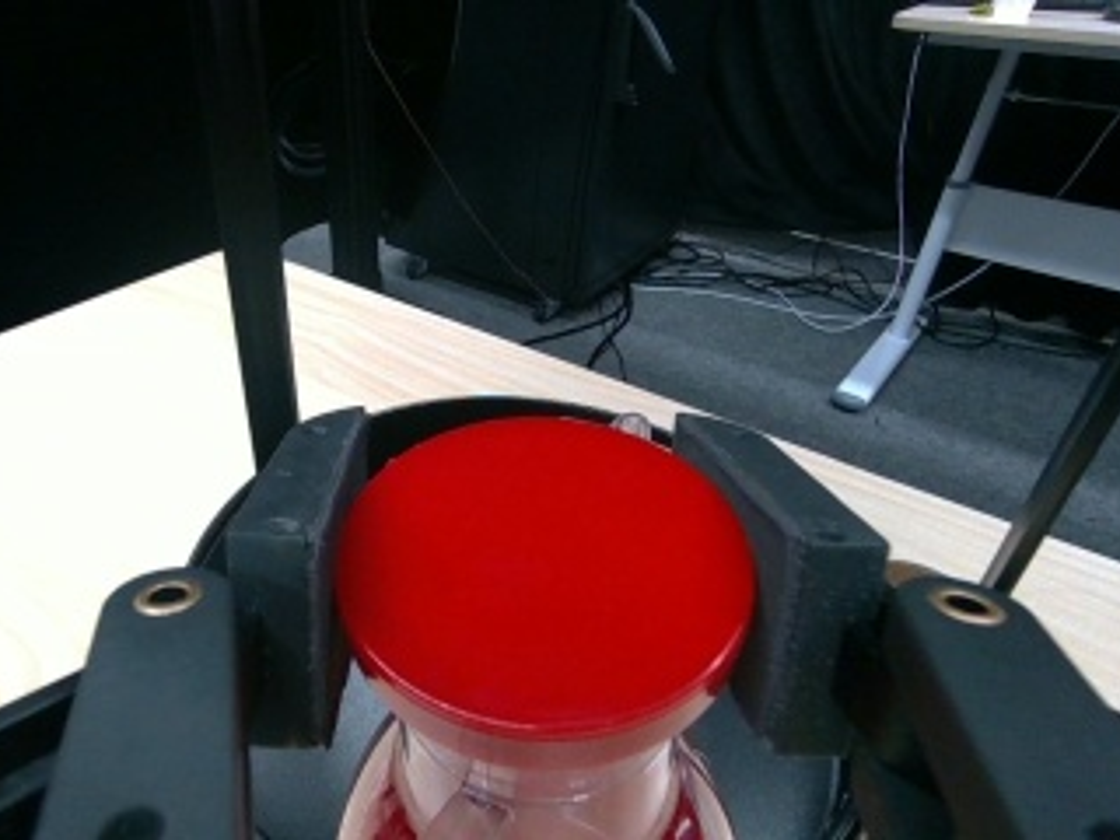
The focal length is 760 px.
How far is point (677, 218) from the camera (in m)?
2.140
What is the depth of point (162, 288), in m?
0.575
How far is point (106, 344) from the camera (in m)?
0.505
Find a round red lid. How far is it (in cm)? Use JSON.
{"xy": [547, 579], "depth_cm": 7.3}
